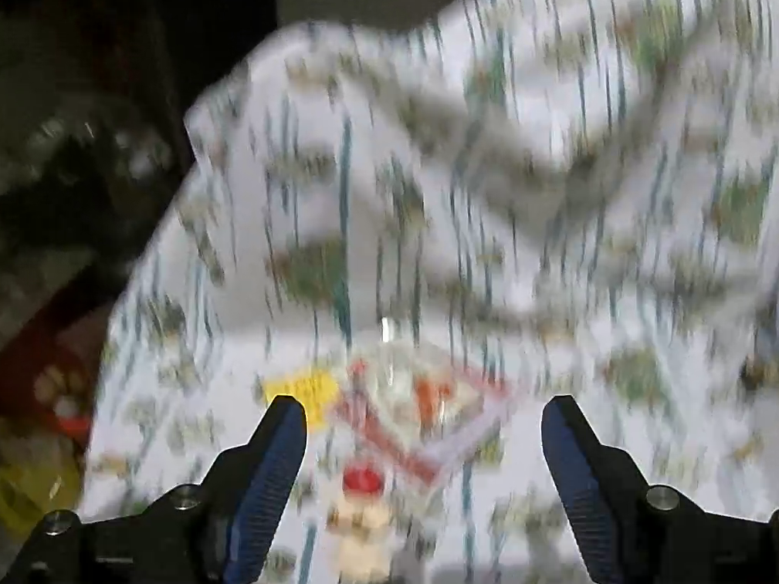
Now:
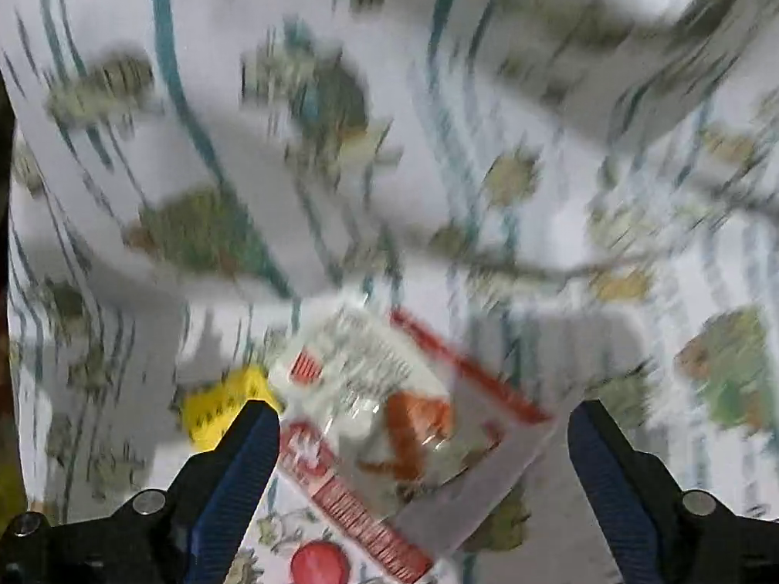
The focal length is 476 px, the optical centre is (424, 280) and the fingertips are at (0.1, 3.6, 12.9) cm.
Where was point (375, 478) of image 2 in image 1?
[404, 426]
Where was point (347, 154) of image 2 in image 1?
[413, 226]
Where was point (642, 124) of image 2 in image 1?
[564, 237]
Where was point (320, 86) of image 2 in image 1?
[404, 191]
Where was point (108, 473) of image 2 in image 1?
[190, 435]
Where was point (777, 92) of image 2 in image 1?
[644, 210]
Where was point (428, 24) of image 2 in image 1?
[452, 172]
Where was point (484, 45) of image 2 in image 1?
[478, 186]
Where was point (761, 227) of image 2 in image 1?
[649, 298]
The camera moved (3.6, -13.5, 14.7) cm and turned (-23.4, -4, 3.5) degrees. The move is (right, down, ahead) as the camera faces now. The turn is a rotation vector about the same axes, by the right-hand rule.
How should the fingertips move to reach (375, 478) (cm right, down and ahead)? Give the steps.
Same point in image 1: (404, 426)
Lens distortion: small
Corrected for the turn = (404, 426) rotated by (23.4, 4, -3.5) degrees = (441, 227)
Disparity in y = 227 - 478 = -251 px
Pixels from centre = 227 - 280 = -53 px
Depth = (focal length · move down - pixels from centre · move ahead) / disparity = (476 · (-13.5) - (-53) · 14.7) / (-251) = (-6426 - (-779.1)) / (-251) = -5646.9 / (-251) = 22.5 cm
Right of the camera ≈ -2.5 cm
Down from the camera ≈ 10.0 cm
From the fingertips = (right, down, depth) - fingertips = (-2.5, 10.0, 22.5) - (0.1, 3.6, 12.9) = (-2.6, 6.4, 9.6) cm
Would closing now pinch that exact spot? no
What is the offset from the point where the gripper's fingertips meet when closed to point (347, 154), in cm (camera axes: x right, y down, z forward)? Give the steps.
Same point in image 1: (413, 226)
Lens distortion: small
Corrected for the turn = (413, 226) rotated by (23.4, 4, -3.5) degrees = (437, 6)
Disparity in y = 6 - 154 = -148 px
Pixels from centre = 6 - 280 = -274 px
Depth = (focal length · move down - pixels from centre · move ahead) / disparity = (476 · (-13.5) - (-274) · 14.7) / (-148) = (-6426 - (-4027.8)) / (-148) = -2398.2 / (-148) = 16.2 cm
Right of the camera = (x - centre x) · depth / focal length = (347 - 424) · 16.2 / 476 = -2.6 cm
Down from the camera = (y - centre y) · depth / focal length = (154 - 280) · 16.2 / 476 = -4.3 cm
From the fingertips = (right, down, depth) - fingertips = (-2.6, -4.3, 16.2) - (0.1, 3.6, 12.9) = (-2.7, -7.9, 3.3) cm
Would closing now pinch that exact spot? no
